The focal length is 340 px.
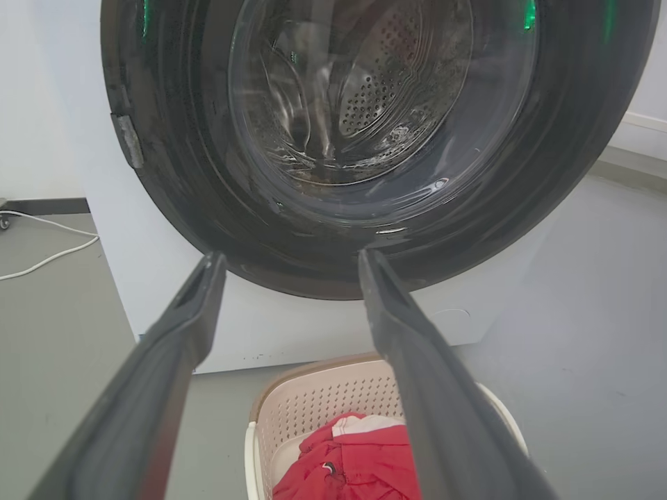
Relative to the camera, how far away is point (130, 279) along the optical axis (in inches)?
16.50

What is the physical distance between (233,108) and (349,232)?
0.200m

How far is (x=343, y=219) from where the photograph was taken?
0.430 meters

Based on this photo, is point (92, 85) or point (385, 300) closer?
point (385, 300)

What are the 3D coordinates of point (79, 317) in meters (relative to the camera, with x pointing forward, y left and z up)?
(0.682, 0.547, -0.148)

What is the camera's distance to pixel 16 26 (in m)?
0.648

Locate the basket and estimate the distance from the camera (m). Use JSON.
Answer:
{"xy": [313, 402], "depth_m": 0.509}

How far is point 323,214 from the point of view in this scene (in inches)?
16.58

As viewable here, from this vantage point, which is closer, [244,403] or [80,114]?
[80,114]

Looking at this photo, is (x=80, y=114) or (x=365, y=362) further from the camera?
(x=365, y=362)

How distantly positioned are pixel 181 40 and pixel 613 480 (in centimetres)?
83.8

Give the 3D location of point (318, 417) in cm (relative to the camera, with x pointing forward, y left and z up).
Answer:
(53.2, 2.4, -25.8)

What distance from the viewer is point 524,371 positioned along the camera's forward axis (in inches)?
27.94

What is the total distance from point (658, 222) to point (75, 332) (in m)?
1.766

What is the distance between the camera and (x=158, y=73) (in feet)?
0.870

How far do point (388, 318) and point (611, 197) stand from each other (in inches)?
65.30

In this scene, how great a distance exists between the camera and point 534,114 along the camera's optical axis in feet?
1.237

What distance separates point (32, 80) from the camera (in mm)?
734
